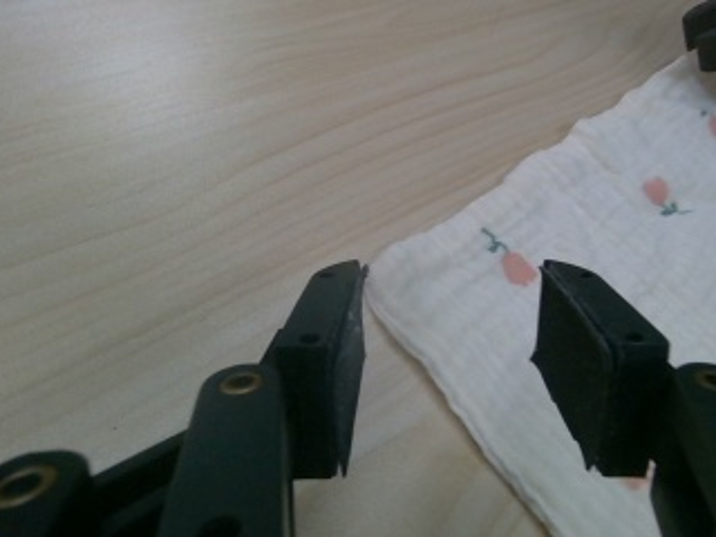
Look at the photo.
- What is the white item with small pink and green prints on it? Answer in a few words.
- A piece of cloth
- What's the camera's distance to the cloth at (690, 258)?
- 201 mm
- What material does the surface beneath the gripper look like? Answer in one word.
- Wood
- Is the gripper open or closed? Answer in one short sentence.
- The gripper is open.
